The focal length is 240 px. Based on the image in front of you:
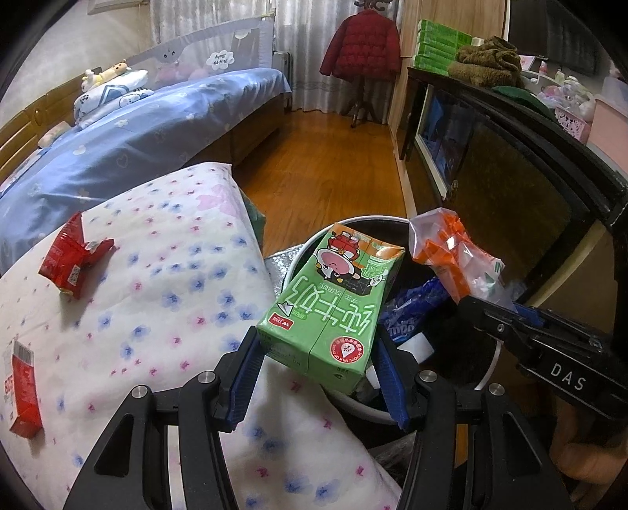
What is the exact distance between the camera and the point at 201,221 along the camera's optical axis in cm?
22.9

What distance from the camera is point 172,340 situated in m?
0.148

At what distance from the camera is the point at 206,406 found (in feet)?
0.201

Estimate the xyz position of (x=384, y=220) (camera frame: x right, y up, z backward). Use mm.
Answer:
(80, 53, -281)

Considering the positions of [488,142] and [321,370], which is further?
[488,142]

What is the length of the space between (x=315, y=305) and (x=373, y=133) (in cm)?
215.1

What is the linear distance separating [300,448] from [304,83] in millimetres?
2681

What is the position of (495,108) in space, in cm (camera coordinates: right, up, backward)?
(35.6, 31.1, -31.3)

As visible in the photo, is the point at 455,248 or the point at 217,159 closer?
the point at 455,248

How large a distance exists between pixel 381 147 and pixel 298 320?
1.870m

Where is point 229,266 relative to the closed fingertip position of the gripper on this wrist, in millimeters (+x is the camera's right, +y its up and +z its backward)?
(-71, 34, -63)

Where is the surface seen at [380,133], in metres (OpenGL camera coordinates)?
(0.568, 1.157, -1.891)

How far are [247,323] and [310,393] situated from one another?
2.52 inches

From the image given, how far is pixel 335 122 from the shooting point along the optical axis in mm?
1978

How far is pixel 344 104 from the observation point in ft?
6.928

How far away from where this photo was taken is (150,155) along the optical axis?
51.4 cm

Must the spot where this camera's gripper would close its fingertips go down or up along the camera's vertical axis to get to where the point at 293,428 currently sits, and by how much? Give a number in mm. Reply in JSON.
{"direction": "down", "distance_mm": 60}

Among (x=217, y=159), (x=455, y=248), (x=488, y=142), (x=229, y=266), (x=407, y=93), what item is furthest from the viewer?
(x=407, y=93)

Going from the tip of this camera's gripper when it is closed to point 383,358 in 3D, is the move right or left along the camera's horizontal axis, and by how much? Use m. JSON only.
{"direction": "right", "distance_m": 0.028}

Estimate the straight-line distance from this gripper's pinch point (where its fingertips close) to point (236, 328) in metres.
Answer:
0.063

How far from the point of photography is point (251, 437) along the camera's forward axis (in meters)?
0.113

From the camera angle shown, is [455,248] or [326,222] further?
[326,222]

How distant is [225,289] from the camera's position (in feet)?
0.589

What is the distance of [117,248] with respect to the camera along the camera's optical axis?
0.658 ft

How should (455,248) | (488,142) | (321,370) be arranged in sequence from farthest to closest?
1. (488,142)
2. (455,248)
3. (321,370)

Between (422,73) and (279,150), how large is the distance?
100.8cm

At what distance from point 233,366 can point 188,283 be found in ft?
0.404
